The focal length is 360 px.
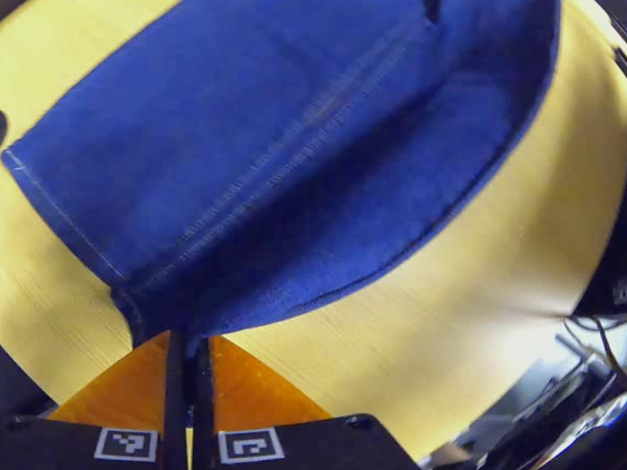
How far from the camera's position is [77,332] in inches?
9.63

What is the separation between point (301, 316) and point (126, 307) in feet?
0.468

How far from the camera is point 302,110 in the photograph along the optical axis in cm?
30.1

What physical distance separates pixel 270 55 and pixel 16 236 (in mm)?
313

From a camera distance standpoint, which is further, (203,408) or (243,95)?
(243,95)

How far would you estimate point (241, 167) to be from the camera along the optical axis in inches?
11.33

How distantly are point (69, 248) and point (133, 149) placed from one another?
115 millimetres

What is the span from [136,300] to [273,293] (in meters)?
0.111

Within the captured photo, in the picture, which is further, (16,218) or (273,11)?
(273,11)

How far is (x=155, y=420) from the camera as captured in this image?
0.075 metres

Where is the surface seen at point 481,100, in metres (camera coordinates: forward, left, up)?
(0.320, -0.187, 0.140)

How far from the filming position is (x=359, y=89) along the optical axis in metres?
0.310

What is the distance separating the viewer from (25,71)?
0.796ft

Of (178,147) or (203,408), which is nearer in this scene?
(203,408)

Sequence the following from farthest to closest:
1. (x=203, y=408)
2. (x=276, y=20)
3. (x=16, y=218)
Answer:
(x=276, y=20)
(x=16, y=218)
(x=203, y=408)

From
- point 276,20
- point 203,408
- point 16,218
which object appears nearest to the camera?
point 203,408

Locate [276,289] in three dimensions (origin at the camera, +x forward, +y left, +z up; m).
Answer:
(0.270, 0.026, -0.047)

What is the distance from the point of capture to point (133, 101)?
0.270m

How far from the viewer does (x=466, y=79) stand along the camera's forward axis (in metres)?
0.325

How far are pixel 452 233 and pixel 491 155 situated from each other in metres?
0.094

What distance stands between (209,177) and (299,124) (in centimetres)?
9.5

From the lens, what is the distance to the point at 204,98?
285 millimetres

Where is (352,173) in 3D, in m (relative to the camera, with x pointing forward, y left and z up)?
(0.300, -0.035, 0.057)
